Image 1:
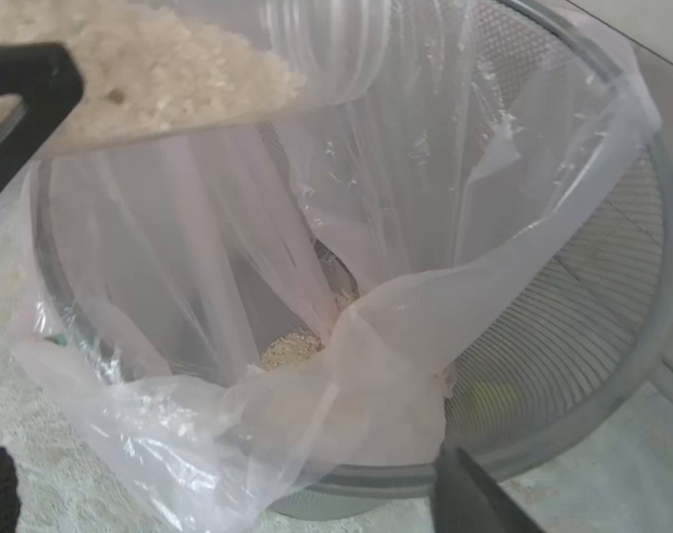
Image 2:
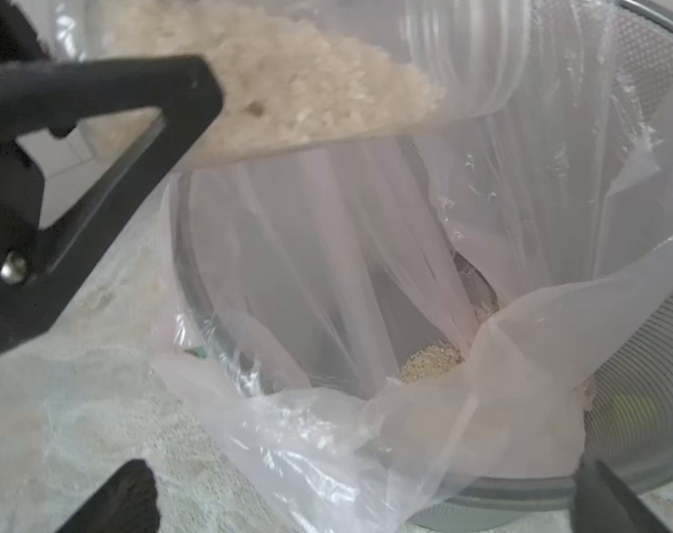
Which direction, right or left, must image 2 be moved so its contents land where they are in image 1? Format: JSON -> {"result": "left"}
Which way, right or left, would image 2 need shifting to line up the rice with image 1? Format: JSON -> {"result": "left"}
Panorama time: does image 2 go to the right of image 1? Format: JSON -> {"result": "no"}
